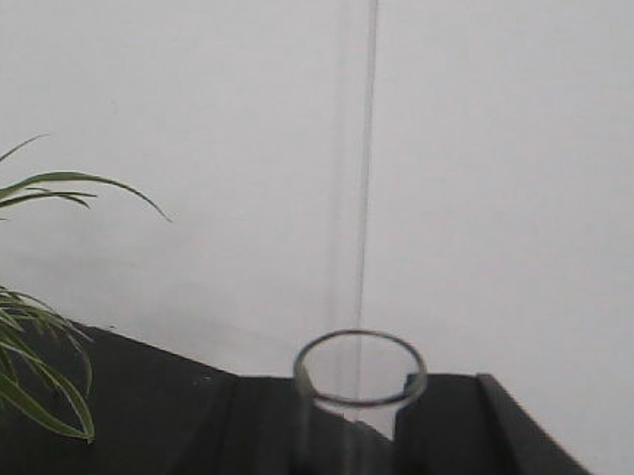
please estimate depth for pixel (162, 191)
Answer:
96.8 centimeters.
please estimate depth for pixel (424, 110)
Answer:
73.8 centimeters.
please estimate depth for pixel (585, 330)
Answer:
70.2 centimeters.
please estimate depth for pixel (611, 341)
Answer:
69.1 centimeters.
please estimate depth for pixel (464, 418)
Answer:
10.4 centimeters.
